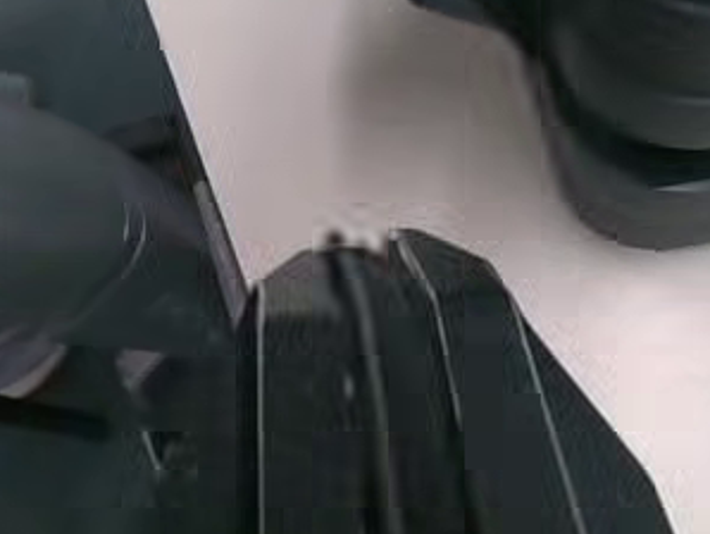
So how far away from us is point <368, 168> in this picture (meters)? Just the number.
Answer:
0.145
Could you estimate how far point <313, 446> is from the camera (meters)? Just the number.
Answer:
0.064
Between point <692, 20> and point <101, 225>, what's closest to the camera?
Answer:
point <692, 20>
